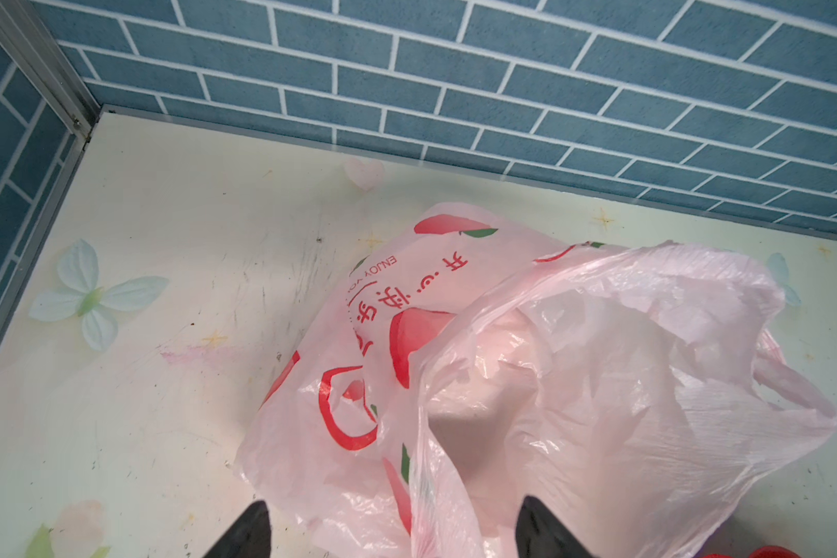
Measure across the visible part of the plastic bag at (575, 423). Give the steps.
Actual size ≈ 35.0 cm
Endpoints: (282, 372), (790, 461)
Apparent size = √((790 - 282)² + (461 - 372)²) = 516 px
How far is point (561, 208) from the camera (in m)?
0.486
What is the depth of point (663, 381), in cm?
27.9
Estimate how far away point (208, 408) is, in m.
0.336
